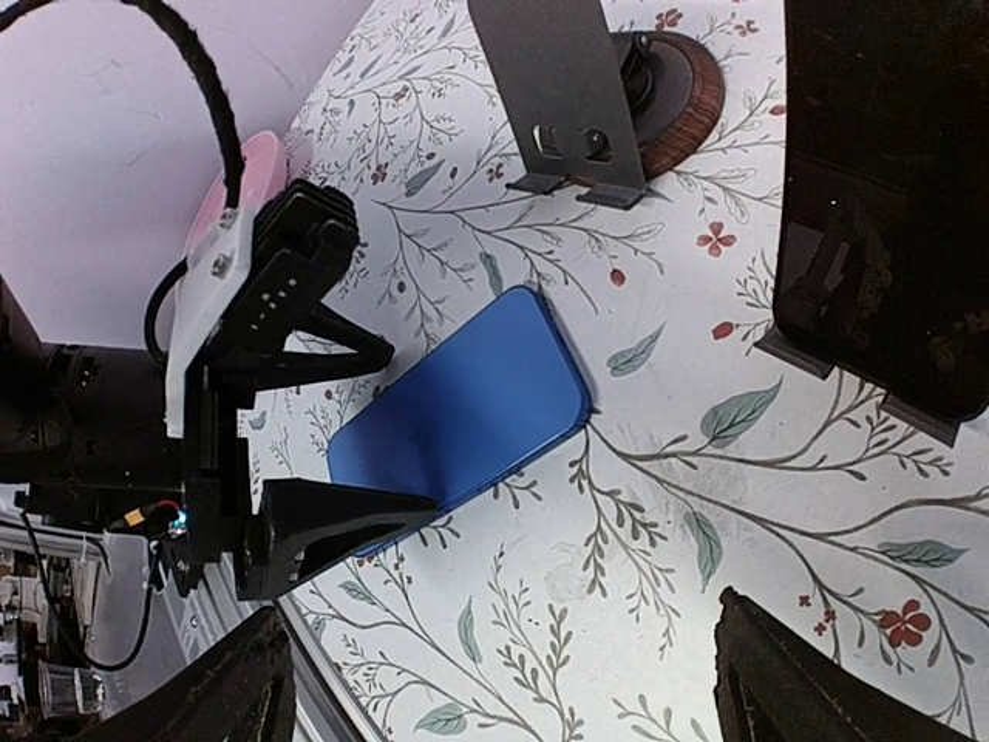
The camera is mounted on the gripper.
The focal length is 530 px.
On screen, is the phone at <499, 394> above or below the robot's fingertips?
Above.
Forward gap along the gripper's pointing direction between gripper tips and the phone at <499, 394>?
Roughly 12.7cm.
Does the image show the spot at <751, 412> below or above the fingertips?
Above.
